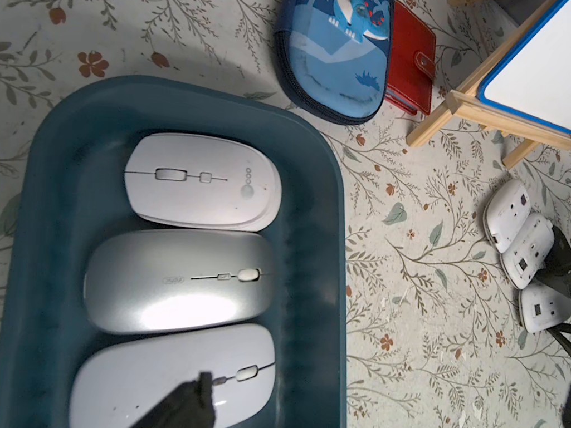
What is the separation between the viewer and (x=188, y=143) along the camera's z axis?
25.9 cm

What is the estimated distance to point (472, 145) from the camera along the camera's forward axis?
42.9 cm

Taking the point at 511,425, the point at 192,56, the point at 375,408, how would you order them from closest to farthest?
the point at 192,56 → the point at 375,408 → the point at 511,425

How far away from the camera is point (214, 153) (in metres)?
0.263

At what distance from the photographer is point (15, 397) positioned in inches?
7.73

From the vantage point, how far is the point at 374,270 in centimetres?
34.5

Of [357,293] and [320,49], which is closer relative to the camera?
[320,49]

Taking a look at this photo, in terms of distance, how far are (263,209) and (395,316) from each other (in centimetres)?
16.8

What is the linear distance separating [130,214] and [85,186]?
2.7cm

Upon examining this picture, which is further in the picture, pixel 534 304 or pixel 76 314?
pixel 534 304

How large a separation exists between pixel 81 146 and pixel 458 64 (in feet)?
1.339

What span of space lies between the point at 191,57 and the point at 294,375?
23.3 cm

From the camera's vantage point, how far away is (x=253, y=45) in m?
0.320

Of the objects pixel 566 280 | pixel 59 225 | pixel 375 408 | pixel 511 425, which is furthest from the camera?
pixel 511 425

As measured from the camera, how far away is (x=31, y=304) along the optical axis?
0.203m

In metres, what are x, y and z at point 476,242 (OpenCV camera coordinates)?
(0.226, 0.033, 0.410)

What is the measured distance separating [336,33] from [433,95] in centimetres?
16.0

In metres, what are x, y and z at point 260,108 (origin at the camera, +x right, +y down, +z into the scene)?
(-0.013, -0.062, 0.244)

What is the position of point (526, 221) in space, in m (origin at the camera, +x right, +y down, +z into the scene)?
(0.311, 0.011, 0.428)

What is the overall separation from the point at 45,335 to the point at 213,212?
9.9 cm

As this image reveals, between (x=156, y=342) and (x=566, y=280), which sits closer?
(x=156, y=342)

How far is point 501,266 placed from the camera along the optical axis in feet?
1.397

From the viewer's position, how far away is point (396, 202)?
14.40 inches
